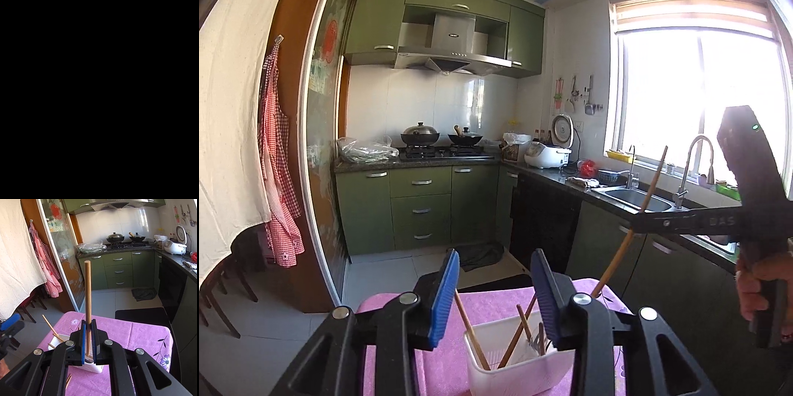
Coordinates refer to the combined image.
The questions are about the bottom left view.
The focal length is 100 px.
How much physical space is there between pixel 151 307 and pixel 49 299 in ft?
6.827

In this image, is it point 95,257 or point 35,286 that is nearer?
point 35,286

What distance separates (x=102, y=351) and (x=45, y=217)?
129.4 centimetres

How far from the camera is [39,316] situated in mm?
1719

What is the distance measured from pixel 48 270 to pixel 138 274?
1.390 metres

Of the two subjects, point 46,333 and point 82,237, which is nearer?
point 46,333

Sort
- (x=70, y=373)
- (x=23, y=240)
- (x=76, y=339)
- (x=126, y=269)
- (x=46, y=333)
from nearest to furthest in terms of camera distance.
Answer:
1. (x=76, y=339)
2. (x=70, y=373)
3. (x=23, y=240)
4. (x=46, y=333)
5. (x=126, y=269)

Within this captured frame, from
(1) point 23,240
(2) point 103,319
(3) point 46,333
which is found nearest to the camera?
(2) point 103,319

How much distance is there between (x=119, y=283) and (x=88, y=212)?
60.98 inches

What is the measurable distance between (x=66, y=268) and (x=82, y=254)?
513 millimetres

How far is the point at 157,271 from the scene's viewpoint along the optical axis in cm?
136.8

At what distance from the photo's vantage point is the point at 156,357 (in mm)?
291

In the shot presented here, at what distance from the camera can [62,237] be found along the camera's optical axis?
1167 millimetres

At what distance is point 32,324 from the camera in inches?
61.34

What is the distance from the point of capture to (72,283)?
4.649 feet

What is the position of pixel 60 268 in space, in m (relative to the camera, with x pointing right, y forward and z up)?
(-0.441, 1.104, 0.351)

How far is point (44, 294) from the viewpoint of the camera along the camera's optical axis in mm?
2224

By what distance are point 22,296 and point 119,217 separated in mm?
2065

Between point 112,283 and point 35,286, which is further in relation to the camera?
point 112,283

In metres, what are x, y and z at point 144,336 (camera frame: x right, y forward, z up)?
(0.198, 0.380, -0.161)

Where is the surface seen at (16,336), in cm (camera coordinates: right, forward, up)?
(-154.6, 135.3, -74.6)

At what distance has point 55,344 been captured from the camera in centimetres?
25.8

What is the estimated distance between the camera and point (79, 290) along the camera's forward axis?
166.6 cm
